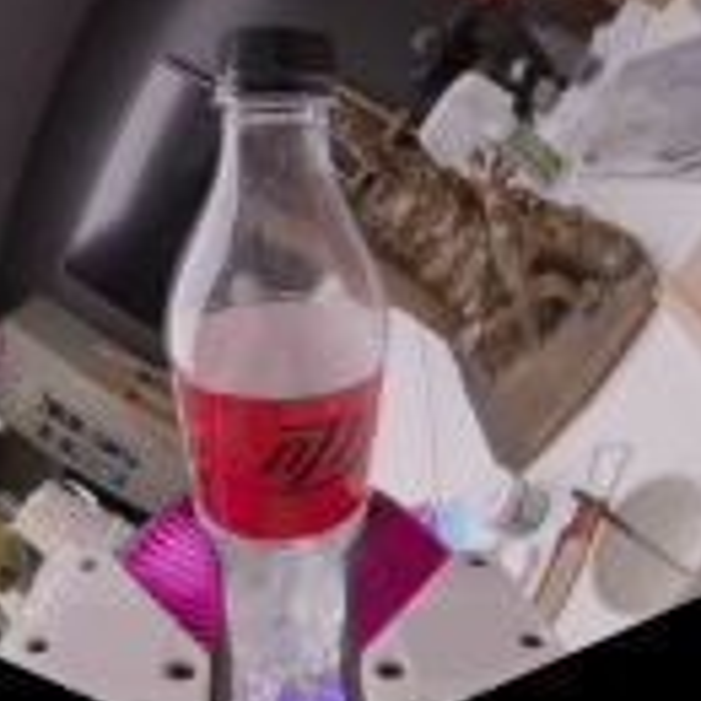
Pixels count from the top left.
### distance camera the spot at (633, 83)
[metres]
0.55

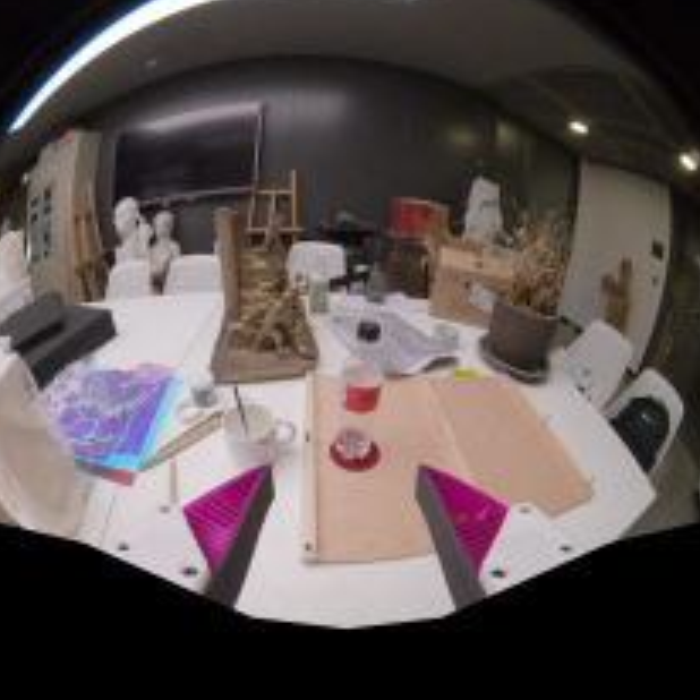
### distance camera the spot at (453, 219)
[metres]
2.63

